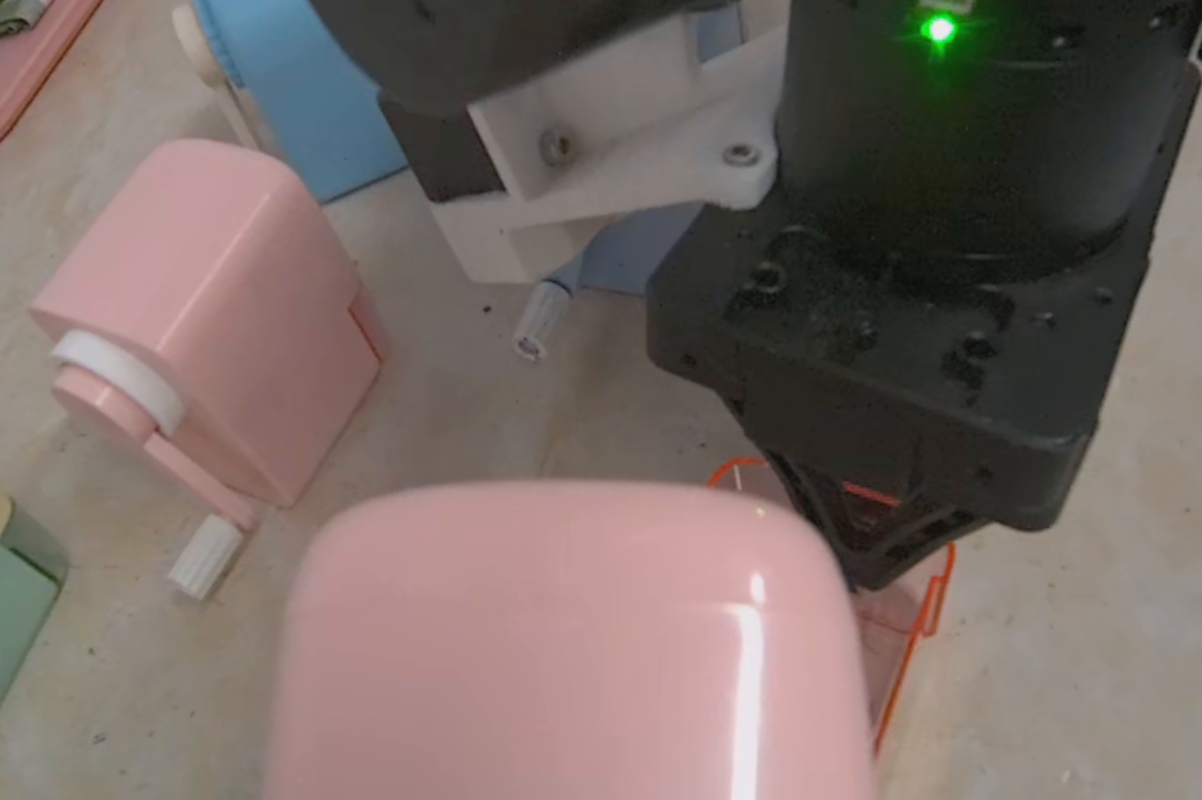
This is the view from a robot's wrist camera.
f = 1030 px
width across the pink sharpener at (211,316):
77 mm
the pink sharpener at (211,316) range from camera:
247 mm
